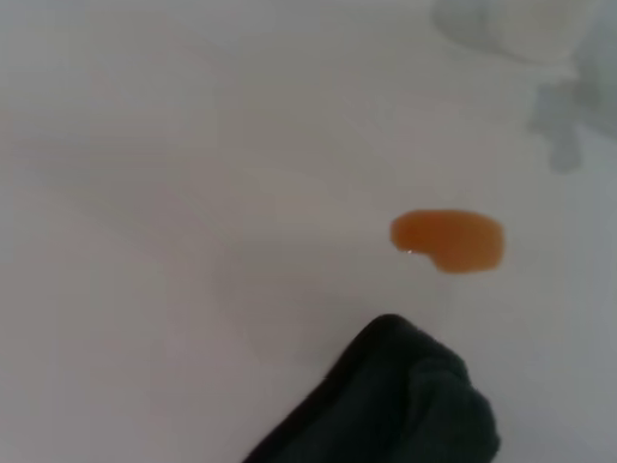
What length does the stain at [463, 242] have?
around 0.049 m
What is the distance between the camera and the stain at [463, 242]?
around 0.322 m
